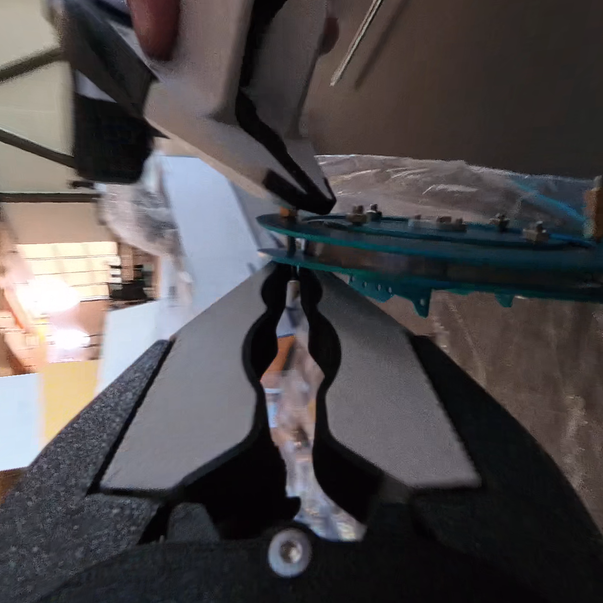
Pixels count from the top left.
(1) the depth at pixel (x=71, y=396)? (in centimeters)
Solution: 122.2cm
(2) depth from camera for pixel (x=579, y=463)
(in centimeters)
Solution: 15.8cm
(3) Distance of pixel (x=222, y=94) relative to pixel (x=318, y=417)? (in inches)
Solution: 4.2in
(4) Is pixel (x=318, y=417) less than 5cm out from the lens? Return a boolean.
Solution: false
